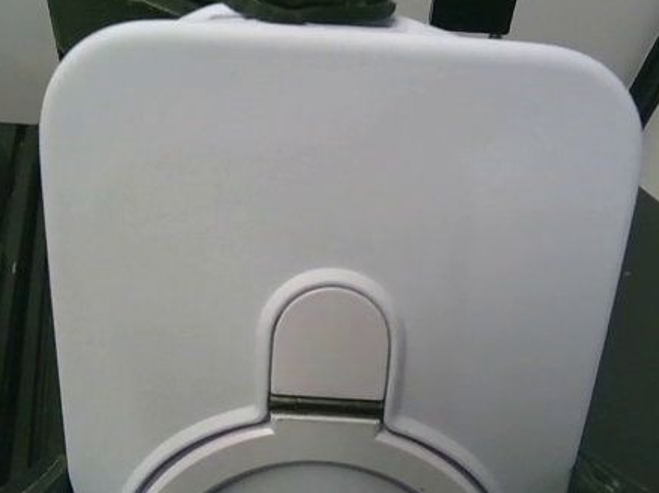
| measured depth of the spot at pixel (614,27) (millimetres) | 735 |
| the spot at pixel (167,47) ↔ the spot at pixel (18,370) distance (millimetres) | 342 |
| depth to the spot at pixel (18,370) (millimetres) | 346 |
| the spot at pixel (548,125) camera depth (millimetres) | 73 |
| depth of the spot at pixel (167,47) (millimetres) | 68 |
